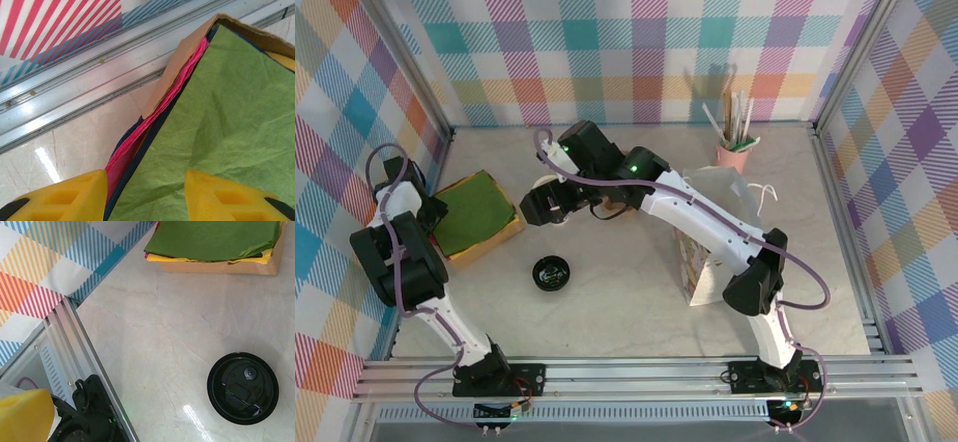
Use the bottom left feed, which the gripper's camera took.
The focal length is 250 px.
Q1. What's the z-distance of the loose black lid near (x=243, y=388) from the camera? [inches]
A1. 13.2 inches

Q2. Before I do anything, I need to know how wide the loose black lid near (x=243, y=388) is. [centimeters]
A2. 9.1 centimeters

